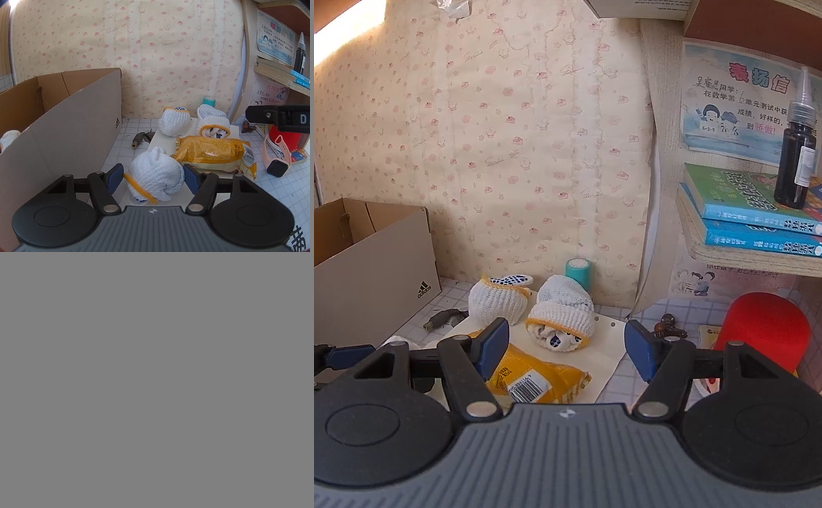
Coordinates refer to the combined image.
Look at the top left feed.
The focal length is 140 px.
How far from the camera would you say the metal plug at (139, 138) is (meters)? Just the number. 0.248
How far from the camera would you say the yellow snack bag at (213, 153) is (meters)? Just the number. 0.168
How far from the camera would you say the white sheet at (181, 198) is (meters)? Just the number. 0.152
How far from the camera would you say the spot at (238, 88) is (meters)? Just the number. 0.277
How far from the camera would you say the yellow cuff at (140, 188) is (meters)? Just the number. 0.127
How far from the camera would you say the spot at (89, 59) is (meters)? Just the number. 0.247
